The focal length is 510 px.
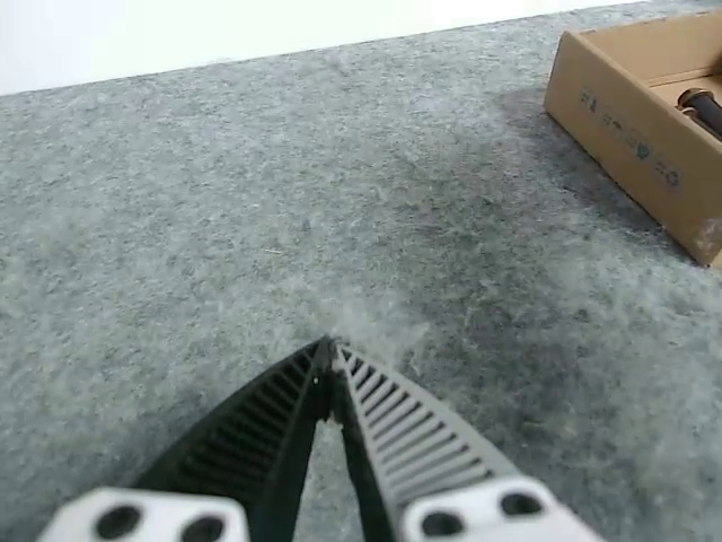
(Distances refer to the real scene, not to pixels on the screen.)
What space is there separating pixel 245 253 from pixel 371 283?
65 millimetres

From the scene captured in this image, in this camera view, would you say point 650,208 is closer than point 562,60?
Yes

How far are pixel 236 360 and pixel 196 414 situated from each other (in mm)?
26

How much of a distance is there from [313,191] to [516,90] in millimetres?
165

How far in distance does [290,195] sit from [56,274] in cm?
11.9

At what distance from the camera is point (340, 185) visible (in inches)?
11.08

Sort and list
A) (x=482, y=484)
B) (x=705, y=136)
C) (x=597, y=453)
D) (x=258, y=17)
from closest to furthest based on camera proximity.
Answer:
1. (x=482, y=484)
2. (x=597, y=453)
3. (x=705, y=136)
4. (x=258, y=17)

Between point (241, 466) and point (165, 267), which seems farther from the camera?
point (165, 267)

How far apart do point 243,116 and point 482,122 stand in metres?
0.154

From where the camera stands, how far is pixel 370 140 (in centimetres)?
31.0

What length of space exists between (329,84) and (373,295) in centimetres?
19.4

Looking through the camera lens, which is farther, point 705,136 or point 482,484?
point 705,136

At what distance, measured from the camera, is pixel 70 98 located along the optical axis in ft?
1.163

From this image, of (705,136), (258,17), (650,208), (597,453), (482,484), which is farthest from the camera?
(258,17)

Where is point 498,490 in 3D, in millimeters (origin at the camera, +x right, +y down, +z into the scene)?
(21, 34, 79)

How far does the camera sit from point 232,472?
0.087m

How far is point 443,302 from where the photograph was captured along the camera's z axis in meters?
0.224

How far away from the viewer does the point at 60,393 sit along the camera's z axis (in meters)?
0.200

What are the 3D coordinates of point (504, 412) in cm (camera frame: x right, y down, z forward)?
(5.3, 5.2, 18.9)

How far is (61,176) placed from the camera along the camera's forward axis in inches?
11.62

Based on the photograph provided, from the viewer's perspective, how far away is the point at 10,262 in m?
0.250

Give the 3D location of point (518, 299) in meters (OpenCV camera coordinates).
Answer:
(0.069, 0.012, 0.224)

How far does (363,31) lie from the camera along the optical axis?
39.9 cm
